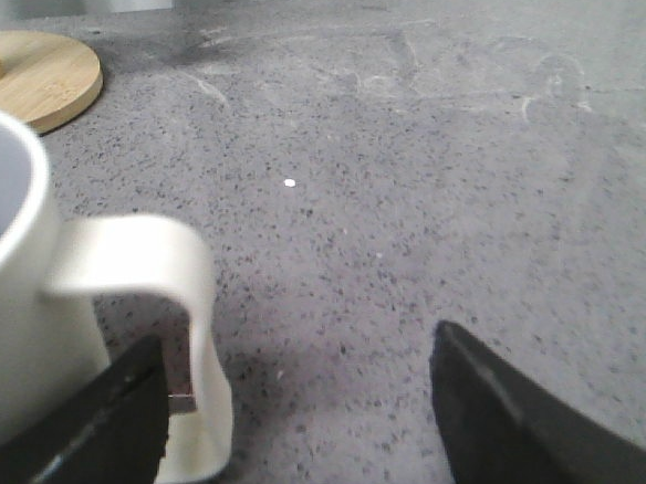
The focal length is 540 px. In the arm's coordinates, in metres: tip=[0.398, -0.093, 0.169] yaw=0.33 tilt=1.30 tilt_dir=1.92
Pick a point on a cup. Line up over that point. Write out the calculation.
Cup: pixel (22, 271)
Going straight down, the gripper lands at: (314, 477)
Error right in the image ≈ -0.040 m
Error up in the image ≈ -0.012 m, ignoring height (the point only appears above the landing spot because of the viewpoint)
Image right, in the arm's axes = (cos(yaw), sin(yaw)) = (cos(0.33), sin(0.33)) = (0.946, 0.324)
Image up, in the arm's axes = (-sin(yaw), cos(yaw)) = (-0.324, 0.946)
Move = error right · image right + error up · image up = -0.040 · (0.946, 0.324) + (-0.012) · (-0.324, 0.946) = (-0.034, -0.024) m
Target = tip + move = (0.398, -0.093) + (-0.034, -0.024) = (0.364, -0.117) m
Distance to move = √((-0.034)² + (-0.024)²) = 0.042 m
Lined up before the move (within 0.02 m)? 0.042 ≥ 0.02, so no
